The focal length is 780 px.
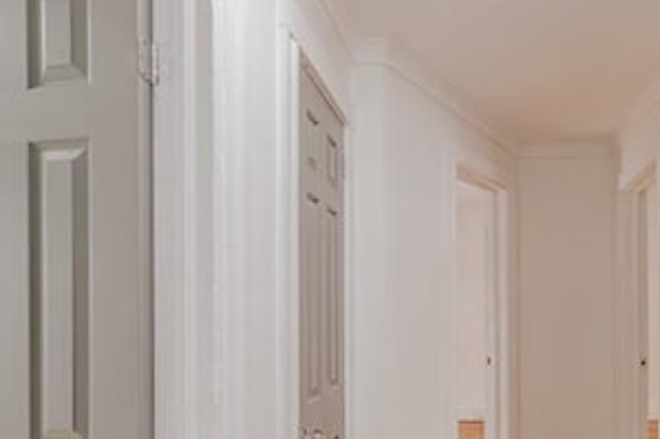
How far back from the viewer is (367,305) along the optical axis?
334 centimetres

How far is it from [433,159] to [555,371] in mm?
2006

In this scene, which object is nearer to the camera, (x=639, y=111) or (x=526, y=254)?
(x=639, y=111)

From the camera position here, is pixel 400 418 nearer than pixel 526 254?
Yes

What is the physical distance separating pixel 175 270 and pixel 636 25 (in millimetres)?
2328

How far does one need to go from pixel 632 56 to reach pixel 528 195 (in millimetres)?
1899

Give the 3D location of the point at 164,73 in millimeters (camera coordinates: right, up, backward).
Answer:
(-310, 276, -1620)

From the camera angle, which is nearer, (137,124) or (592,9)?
(137,124)

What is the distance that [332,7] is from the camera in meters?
3.00

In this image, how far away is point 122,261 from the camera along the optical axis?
5.12 ft

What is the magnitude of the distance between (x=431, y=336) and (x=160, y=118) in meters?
2.53

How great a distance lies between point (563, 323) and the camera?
202 inches

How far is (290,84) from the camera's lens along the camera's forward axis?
92.7 inches

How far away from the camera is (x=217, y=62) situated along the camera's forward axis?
1.72 metres

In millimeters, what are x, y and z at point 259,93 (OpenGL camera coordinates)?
(-170, 316, -2095)

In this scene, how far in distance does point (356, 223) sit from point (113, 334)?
75.5 inches

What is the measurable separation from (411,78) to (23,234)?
7.81 feet

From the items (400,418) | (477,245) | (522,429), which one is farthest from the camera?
(477,245)

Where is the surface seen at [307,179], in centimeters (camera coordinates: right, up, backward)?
(-6, 12, -262)

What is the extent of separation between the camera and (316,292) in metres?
2.72

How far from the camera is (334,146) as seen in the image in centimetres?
308

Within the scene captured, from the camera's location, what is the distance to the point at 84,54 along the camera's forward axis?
5.36 feet

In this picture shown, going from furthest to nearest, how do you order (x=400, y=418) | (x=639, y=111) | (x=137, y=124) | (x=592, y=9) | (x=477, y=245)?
(x=477, y=245) → (x=639, y=111) → (x=400, y=418) → (x=592, y=9) → (x=137, y=124)
